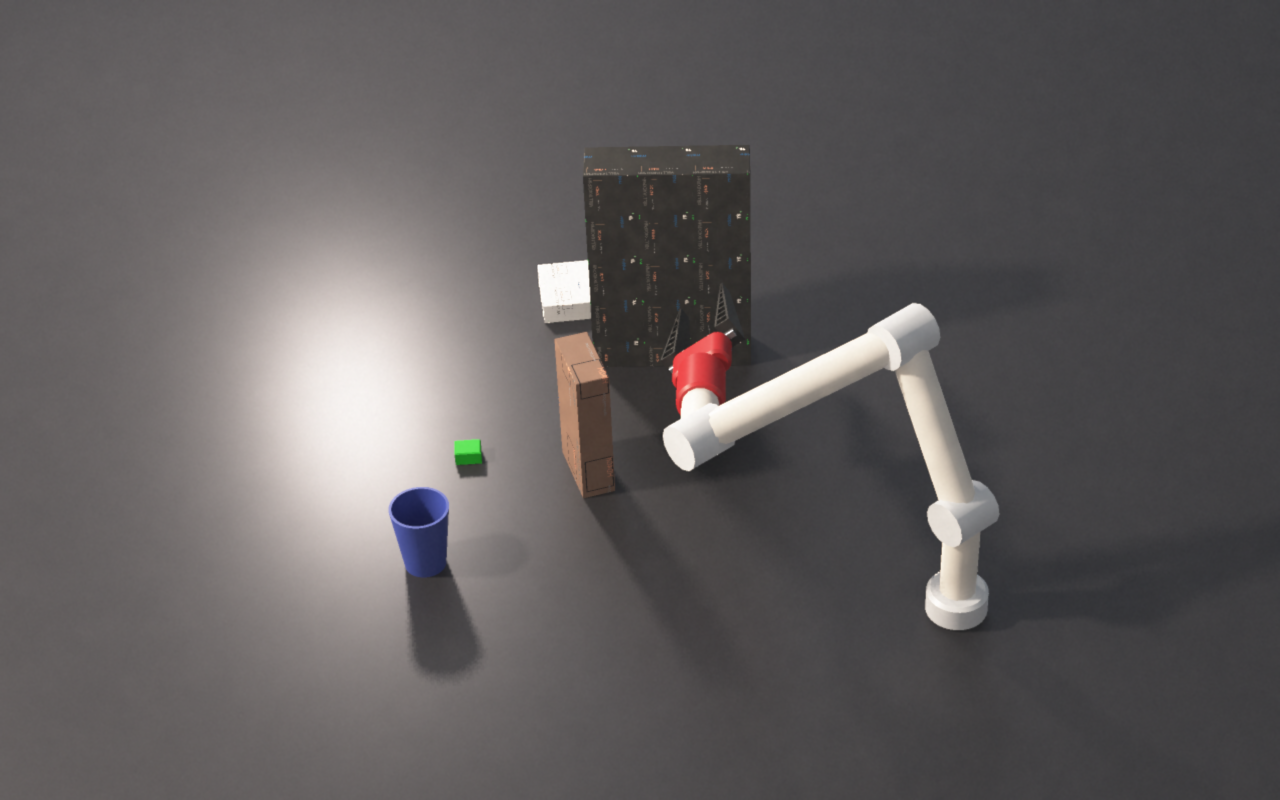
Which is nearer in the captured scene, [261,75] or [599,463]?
[599,463]

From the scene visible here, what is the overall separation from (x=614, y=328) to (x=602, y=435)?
0.234 m

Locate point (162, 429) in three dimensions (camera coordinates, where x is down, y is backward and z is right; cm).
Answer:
(3.6, -295.8, -58.4)

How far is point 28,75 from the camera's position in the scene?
11.740 ft

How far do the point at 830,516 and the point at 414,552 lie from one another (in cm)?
48.3

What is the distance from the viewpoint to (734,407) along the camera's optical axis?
2525 mm

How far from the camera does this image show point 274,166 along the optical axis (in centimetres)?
337.9

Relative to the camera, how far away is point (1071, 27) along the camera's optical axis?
358.5 cm

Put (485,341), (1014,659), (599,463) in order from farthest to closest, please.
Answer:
(485,341), (599,463), (1014,659)

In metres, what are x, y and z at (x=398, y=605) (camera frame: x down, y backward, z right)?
(0.231, -2.715, -0.271)

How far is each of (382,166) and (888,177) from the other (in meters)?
0.701

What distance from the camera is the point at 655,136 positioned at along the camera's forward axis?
3.404m

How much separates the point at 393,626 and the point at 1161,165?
1.300 meters

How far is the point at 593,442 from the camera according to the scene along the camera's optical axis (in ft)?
9.148

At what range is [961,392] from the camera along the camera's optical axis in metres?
2.962

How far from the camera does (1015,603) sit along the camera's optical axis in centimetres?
268.6

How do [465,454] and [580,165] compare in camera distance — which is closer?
[465,454]

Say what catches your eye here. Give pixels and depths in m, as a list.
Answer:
- box [565,291]: 3.096 m
- cup [421,529]: 2.686 m
